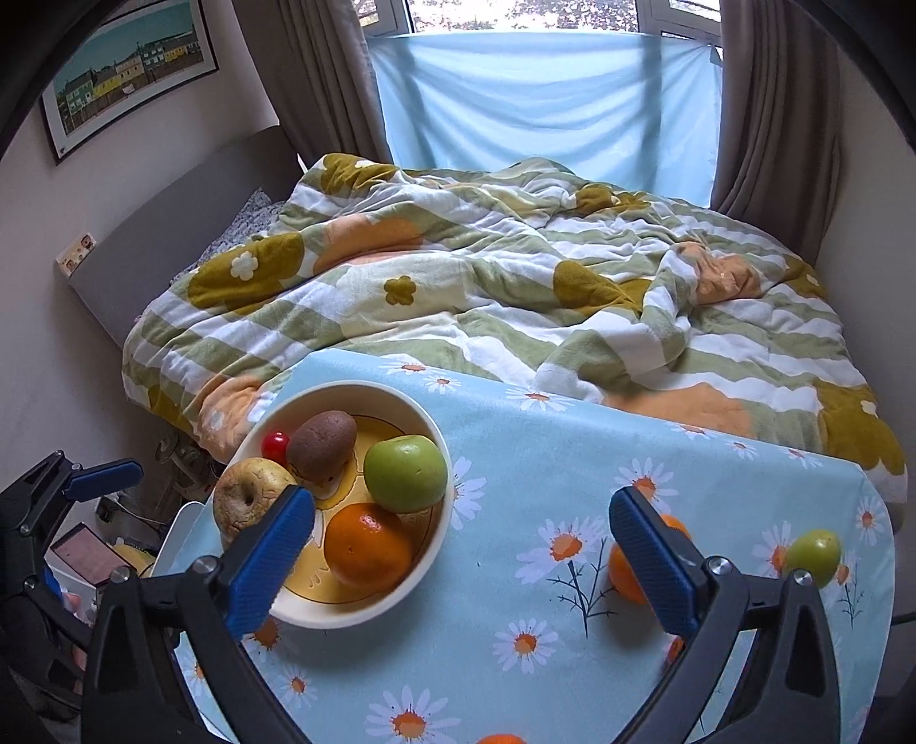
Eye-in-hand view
Prompt: will need to grip the green fruit near (405, 471), how wide is it
Measure in cm. No need to be exact.
Response: 5 centimeters

Prompt: Compute the norm of the vector from the large orange near (367, 543) to the bowl near (383, 411). Measure in cm. No need to be exact.
Response: 12 centimeters

